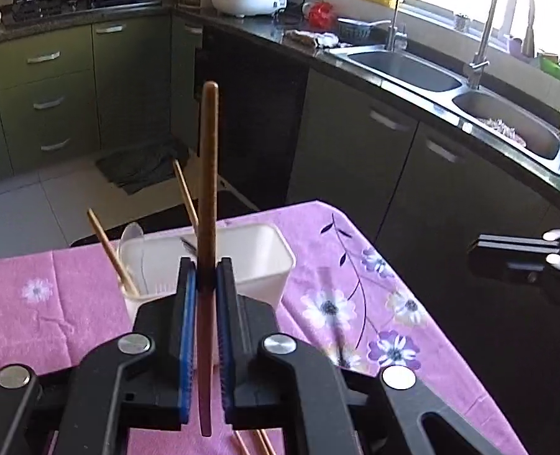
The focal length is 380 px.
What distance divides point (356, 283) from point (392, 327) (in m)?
0.08

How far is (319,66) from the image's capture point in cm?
108.1

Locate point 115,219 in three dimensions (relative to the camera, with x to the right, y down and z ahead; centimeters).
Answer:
(-70.9, -2.4, 155.2)

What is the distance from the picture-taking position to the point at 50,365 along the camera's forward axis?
35.1cm

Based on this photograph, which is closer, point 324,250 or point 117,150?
point 324,250

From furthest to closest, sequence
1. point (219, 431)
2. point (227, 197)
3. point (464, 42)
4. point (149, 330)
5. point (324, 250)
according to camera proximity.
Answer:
point (227, 197), point (464, 42), point (324, 250), point (219, 431), point (149, 330)

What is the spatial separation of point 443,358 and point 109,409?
1.596 ft

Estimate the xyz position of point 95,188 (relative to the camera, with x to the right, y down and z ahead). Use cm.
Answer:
(-87.9, -17.4, 167.5)

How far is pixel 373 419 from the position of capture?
76mm

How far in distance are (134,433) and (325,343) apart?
24.1 centimetres

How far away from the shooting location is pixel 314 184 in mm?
1314

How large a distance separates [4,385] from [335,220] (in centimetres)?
59.0

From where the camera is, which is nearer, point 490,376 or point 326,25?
point 490,376

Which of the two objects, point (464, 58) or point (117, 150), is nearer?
point (464, 58)

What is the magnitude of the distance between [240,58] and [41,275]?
3.725 feet

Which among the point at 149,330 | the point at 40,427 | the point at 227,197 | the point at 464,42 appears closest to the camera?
the point at 40,427

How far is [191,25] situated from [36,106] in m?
0.79

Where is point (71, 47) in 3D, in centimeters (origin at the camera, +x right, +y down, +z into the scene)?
(-86.9, -76.1, 132.1)

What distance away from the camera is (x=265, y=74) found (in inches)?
49.64

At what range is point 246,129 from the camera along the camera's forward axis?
1.46 meters

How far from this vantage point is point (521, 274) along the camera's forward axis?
0.16 metres

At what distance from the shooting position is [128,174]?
1782 mm

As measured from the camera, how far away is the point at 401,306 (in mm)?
511
